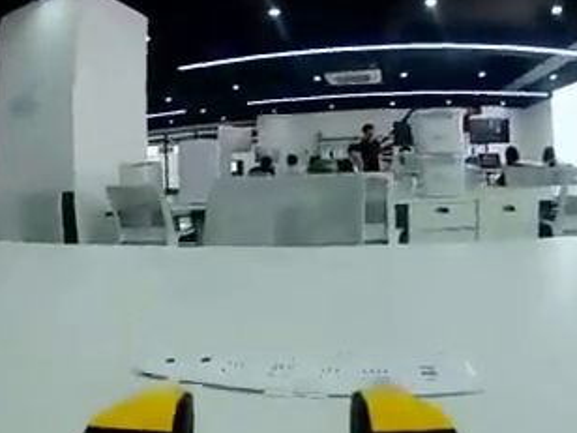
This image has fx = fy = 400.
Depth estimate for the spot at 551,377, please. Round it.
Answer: I'd say 26 cm.
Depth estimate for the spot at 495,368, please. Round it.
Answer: I'd say 30 cm.
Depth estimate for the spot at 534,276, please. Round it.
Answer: I'd say 54 cm.
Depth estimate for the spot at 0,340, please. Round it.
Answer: I'd say 37 cm.
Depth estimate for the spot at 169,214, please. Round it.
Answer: I'd say 246 cm.
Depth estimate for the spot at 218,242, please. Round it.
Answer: I'd say 109 cm.
